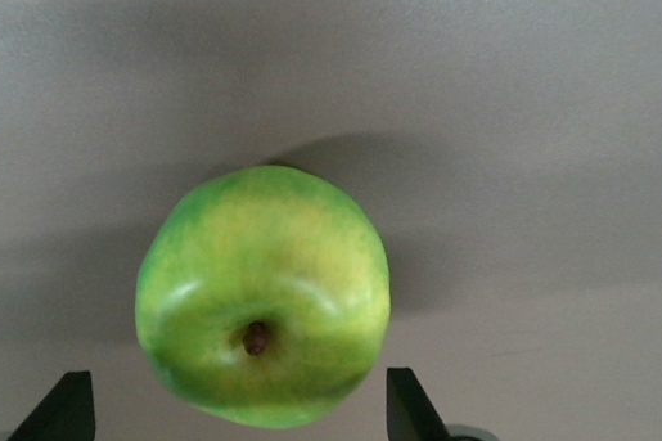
<question>In the wrist cam view, is the apple seen at (264, 296) up or down from where the gripper points, and by how much? Tell me briefly.</question>
<answer>Shift 0.036m up to line up.</answer>
<question>How far do the fingertips need to slide left or right to match up with the apple seen at (264, 296)? Tell me briefly.</question>
<answer>Best guess: 0.008m right.</answer>
